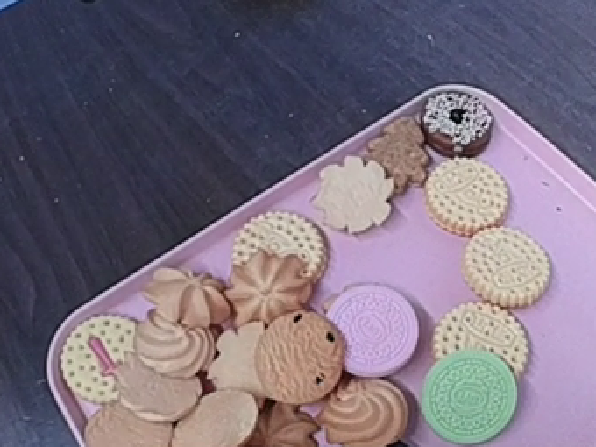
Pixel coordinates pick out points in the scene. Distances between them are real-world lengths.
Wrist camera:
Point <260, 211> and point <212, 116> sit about 87 mm from each other.
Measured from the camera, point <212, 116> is 377 mm away.
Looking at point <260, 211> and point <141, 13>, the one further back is point <141, 13>.
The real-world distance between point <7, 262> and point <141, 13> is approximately 231 mm.
